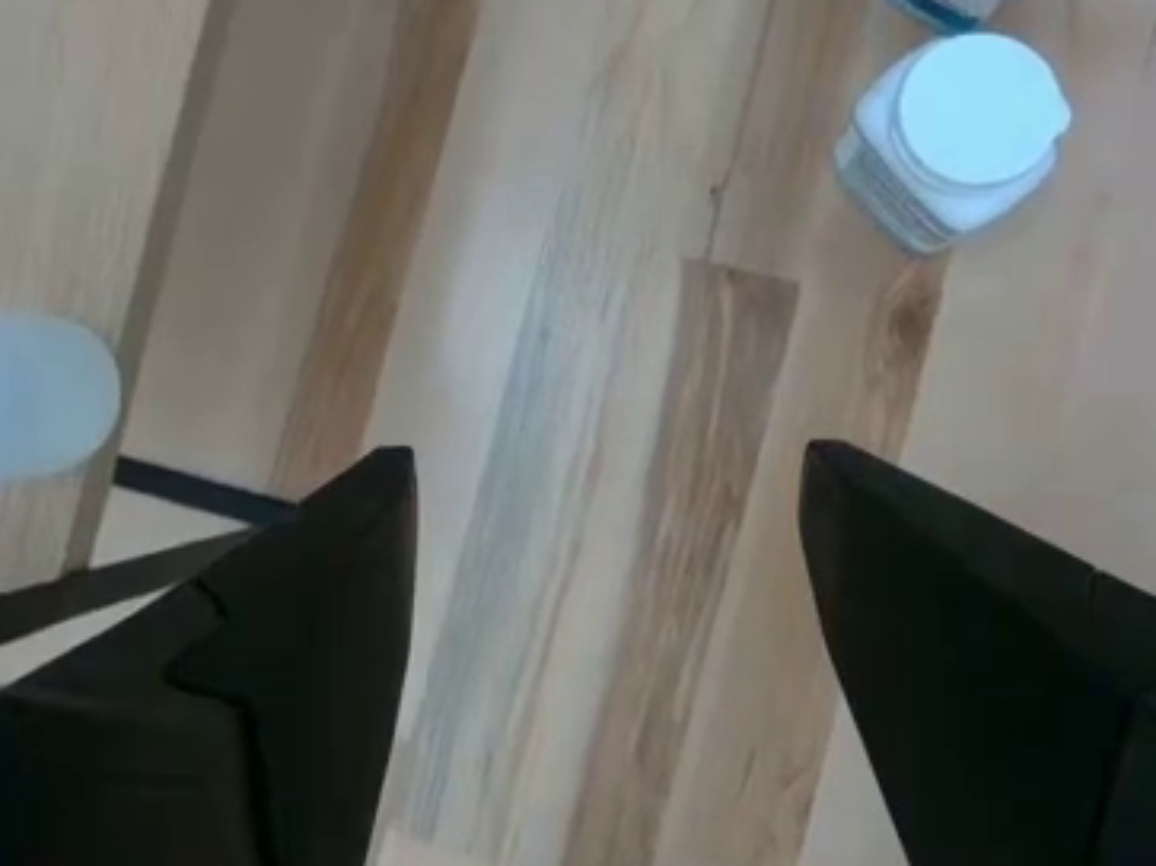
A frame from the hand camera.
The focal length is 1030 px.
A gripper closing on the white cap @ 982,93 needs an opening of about 4.0 centimeters.
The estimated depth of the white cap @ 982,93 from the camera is 26.0 centimeters.
